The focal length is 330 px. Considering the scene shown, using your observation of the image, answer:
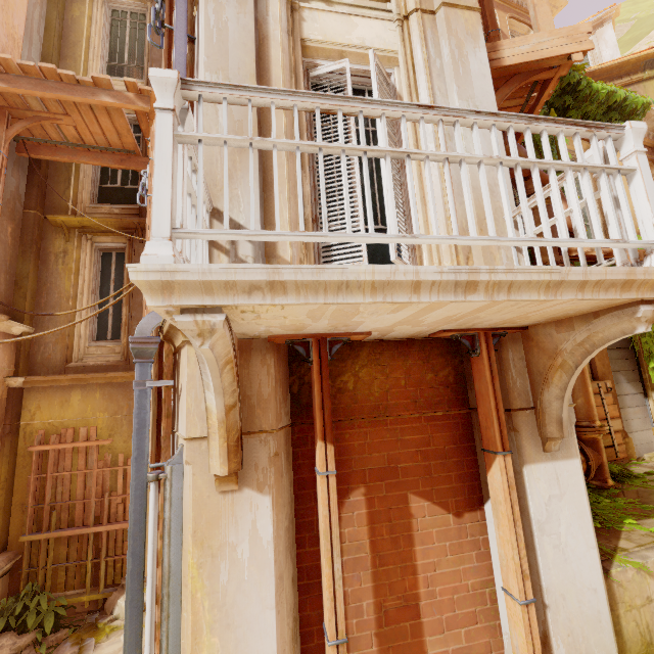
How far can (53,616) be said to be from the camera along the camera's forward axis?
19.2ft

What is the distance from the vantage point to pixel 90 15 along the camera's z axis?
9.05 metres

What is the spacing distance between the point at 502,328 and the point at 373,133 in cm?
290

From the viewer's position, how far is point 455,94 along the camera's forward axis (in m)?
3.76

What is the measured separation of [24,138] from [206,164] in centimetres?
739

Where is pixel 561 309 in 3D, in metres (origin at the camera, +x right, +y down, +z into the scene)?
(1.61, -0.12, 2.24)

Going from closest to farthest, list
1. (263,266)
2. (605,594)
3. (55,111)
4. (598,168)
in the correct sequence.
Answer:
(263,266) < (598,168) < (605,594) < (55,111)

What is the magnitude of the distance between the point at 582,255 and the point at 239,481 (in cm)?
328

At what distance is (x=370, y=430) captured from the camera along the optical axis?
3.05 m

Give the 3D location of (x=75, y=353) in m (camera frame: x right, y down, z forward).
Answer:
(-5.74, 0.59, 7.46)

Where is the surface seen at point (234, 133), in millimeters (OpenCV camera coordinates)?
(-888, -1860, 3141)

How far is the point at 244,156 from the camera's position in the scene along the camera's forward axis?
123 inches

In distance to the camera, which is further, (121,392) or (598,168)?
(121,392)

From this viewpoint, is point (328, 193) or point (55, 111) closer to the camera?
point (328, 193)

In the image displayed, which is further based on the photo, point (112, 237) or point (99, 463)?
point (112, 237)

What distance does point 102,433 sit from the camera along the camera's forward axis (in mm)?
6941

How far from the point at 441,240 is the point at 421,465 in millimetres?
2159

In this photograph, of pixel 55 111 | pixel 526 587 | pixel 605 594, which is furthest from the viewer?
pixel 55 111

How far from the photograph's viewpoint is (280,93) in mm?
1860

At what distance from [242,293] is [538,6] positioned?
6.86m

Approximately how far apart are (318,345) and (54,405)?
7.26m

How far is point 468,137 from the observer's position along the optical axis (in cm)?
365

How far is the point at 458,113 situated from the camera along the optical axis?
6.81ft
